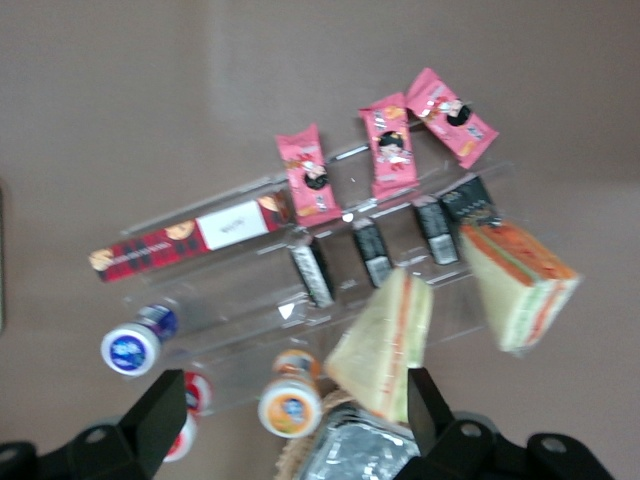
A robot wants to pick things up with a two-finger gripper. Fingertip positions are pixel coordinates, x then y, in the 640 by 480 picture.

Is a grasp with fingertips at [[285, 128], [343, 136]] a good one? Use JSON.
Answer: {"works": false, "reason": "slips"}

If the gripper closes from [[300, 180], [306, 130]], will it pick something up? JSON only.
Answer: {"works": false, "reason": "too_narrow"}

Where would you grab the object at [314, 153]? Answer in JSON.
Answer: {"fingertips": [[278, 159], [334, 171]]}

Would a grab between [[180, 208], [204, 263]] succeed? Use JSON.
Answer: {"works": true}

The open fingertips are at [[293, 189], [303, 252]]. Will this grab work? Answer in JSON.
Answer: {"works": false, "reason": "slips"}

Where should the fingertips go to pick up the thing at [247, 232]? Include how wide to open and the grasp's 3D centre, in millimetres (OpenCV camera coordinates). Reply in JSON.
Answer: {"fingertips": [[185, 212], [203, 258]], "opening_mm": 62, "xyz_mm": [-165, -6, 488]}

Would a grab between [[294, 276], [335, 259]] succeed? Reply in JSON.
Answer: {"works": true}

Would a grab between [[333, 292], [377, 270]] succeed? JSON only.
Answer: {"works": false, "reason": "finger_hits_object"}

